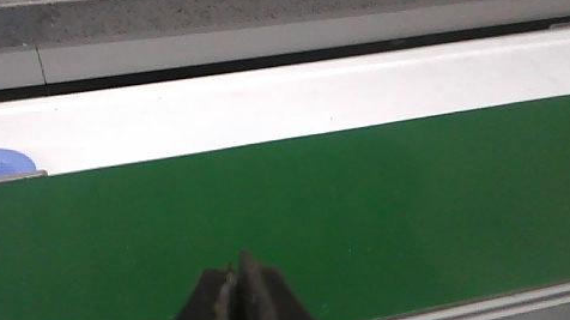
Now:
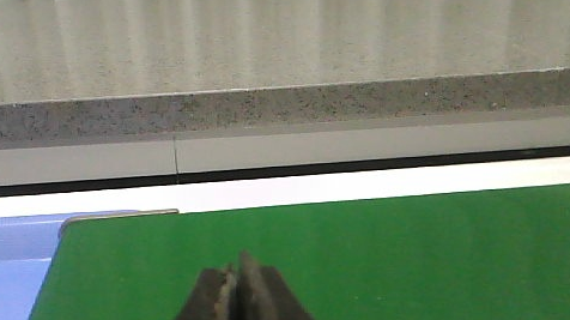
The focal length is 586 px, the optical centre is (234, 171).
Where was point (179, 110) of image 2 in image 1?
[37, 21]
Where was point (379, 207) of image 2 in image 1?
[248, 155]
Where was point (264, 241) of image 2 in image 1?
[136, 206]
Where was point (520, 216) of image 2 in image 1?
[375, 159]
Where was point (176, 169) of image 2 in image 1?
[44, 79]
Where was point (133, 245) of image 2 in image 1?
[0, 221]
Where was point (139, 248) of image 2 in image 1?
[7, 225]
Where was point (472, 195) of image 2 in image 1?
[335, 135]
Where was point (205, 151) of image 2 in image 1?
[73, 60]
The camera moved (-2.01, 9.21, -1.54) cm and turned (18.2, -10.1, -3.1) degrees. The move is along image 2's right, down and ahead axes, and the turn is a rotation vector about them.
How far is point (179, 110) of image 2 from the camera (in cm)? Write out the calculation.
Match in image 1: (37, 21)
Lens distortion: small
With the camera's turn undone = (37, 21) rotated by (-18.2, 10.1, 3.1) degrees = (154, 206)
Parallax in y = 206 − 110 = 96 px
Pixels from centre = 206 − 171 = 35 px
Depth = (focal length × move down − pixels from centre × move ahead) / parallax = (586 × 9.21 − 35 × (-1.54)) / 96 = (5397.06 − (-53.9)) / 96 = 5450.96 / 96 = 56.8 cm
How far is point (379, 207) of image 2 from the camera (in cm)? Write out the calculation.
Match in image 1: (248, 155)
Lens distortion: small
With the camera's turn undone = (248, 155) rotated by (-18.2, 10.1, 3.1) degrees = (352, 352)
Parallax in y = 352 − 207 = 145 px
Pixels from centre = 352 − 171 = 181 px
Depth = (focal length × move down − pixels from centre × move ahead) / parallax = (586 × 9.21 − 181 × (-1.54)) / 145 = (5397.06 − (-278.74)) / 145 = 5675.8 / 145 = 39.1 cm
